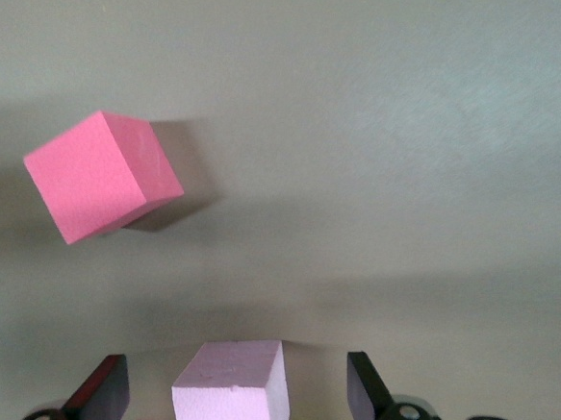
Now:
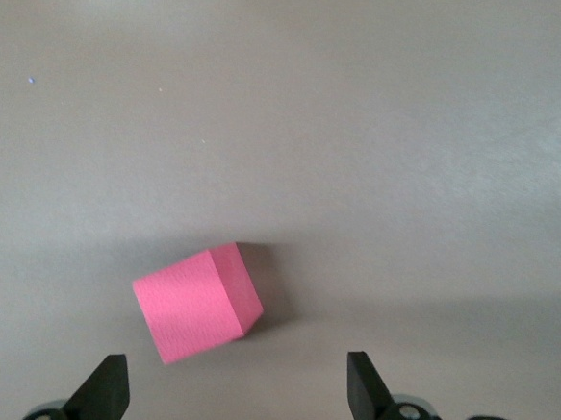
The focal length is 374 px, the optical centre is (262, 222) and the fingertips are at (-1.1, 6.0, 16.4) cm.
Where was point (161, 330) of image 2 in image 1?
[61, 208]
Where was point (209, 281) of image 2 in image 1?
[107, 149]
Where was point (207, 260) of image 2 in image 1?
[101, 124]
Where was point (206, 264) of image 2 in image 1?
[100, 129]
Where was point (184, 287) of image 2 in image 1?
[81, 158]
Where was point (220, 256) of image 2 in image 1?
[121, 125]
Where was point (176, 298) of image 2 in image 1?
[73, 171]
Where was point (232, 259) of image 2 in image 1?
[142, 135]
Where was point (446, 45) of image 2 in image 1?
out of view
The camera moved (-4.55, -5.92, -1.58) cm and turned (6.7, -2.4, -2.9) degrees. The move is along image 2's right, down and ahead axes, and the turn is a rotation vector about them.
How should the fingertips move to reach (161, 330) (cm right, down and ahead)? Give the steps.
Match in image 1: (61, 208)
Lens distortion: small
Without the rotation = (61, 208) rotated by (-6.7, 2.4, 2.9) degrees = (80, 242)
Disparity in y = 242 - 330 = -88 px
Pixels from centre = 242 - 222 = 20 px
Depth = (focal length * move down - pixels from centre * move ahead) / disparity = (374 * (-5.92) - 20 * (-1.58)) / (-88) = (-2214.08 - (-31.6)) / (-88) = -2182.48 / (-88) = 24.8 cm
Right of the camera = (x - centre x) * depth / focal length = (161 - 262) * 24.8 / 374 = -6.7 cm
Down from the camera = (y - centre y) * depth / focal length = (330 - 222) * 24.8 / 374 = 7.2 cm
Offset = (right, down, depth) - fingertips = (-6.7, 7.2, 24.8) - (-1.1, 6.0, 16.4) = (-5.6, 1.2, 8.4) cm
Between the fingers? no
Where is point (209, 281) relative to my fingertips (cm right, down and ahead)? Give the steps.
Match in image 1: (107, 149)
Lens distortion: small
Without the rotation = (107, 149) rotated by (-6.7, 2.4, 2.9) degrees = (130, 187)
Disparity in y = 187 - 281 = -94 px
Pixels from centre = 187 - 222 = -35 px
Depth = (focal length * move down - pixels from centre * move ahead) / disparity = (374 * (-5.92) - (-35) * (-1.58)) / (-94) = (-2214.08 - 55.3) / (-94) = -2269.38 / (-94) = 24.1 cm
Right of the camera = (x - centre x) * depth / focal length = (209 - 262) * 24.1 / 374 = -3.4 cm
Down from the camera = (y - centre y) * depth / focal length = (281 - 222) * 24.1 / 374 = 3.8 cm
Offset = (right, down, depth) - fingertips = (-3.4, 3.8, 24.1) - (-1.1, 6.0, 16.4) = (-2.3, -2.2, 7.7) cm
Between the fingers? no
